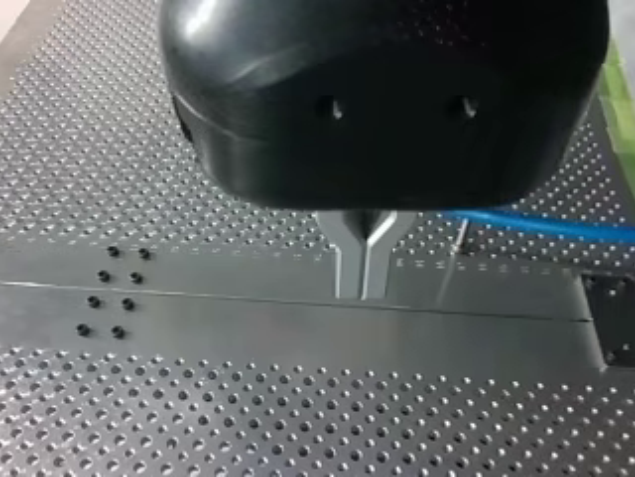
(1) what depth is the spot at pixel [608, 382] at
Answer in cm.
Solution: ~50.3 centimeters.
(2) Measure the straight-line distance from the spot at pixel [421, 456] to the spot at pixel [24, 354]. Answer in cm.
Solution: ~33.6 centimeters.
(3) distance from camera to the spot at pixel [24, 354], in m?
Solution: ~0.505 meters.
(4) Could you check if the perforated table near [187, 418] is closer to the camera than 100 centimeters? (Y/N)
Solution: Y.
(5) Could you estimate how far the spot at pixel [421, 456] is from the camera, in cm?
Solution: ~45.5 centimeters.
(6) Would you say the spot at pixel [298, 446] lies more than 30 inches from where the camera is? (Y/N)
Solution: N.
